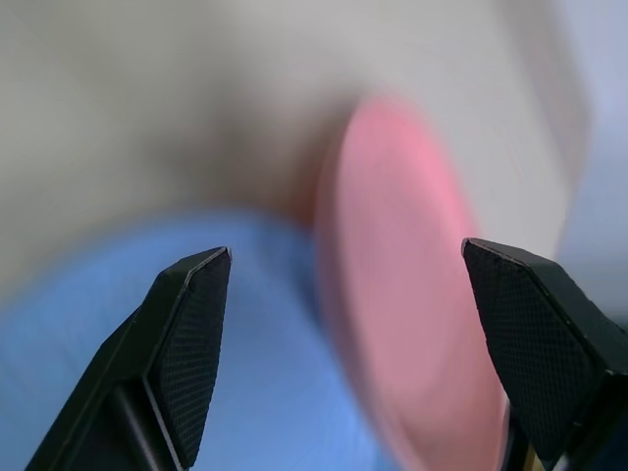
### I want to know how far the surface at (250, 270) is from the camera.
~15.7cm

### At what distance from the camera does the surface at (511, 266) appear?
~7.9cm

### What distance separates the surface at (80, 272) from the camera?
~11.8cm

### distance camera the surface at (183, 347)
~6.8cm

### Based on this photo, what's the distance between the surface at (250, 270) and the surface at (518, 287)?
~10.4cm

